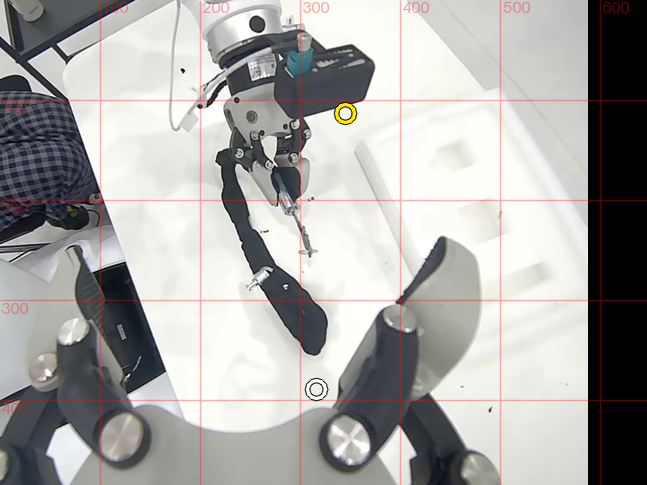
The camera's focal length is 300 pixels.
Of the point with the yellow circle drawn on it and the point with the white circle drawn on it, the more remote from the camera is the point with the yellow circle drawn on it.
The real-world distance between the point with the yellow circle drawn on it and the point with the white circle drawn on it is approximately 16 inches.
